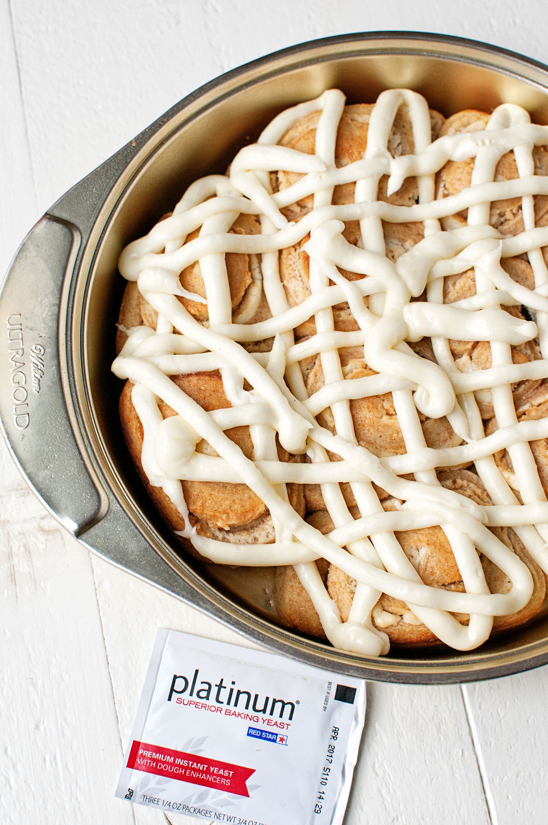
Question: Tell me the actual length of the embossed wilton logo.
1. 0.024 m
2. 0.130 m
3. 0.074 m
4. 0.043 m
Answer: 4.

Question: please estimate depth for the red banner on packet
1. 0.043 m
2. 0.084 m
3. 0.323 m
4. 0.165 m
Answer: 3.

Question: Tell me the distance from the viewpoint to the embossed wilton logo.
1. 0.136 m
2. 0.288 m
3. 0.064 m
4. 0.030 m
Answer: 2.

